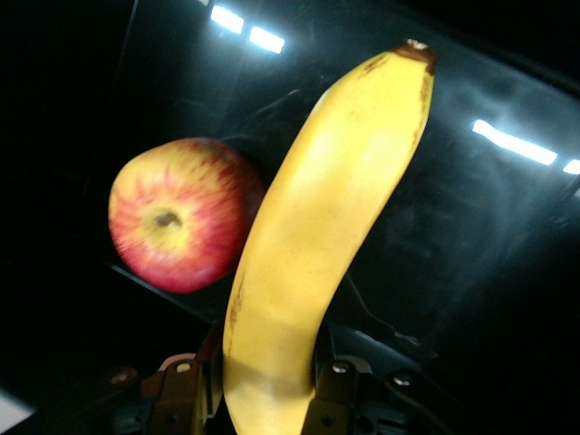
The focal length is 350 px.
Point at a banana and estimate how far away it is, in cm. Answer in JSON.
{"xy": [349, 156], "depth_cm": 10.3}
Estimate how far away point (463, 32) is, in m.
0.165
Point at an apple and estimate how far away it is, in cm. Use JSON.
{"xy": [186, 198], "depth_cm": 14.5}
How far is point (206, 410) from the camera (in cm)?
12.1
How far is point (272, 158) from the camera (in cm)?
20.2
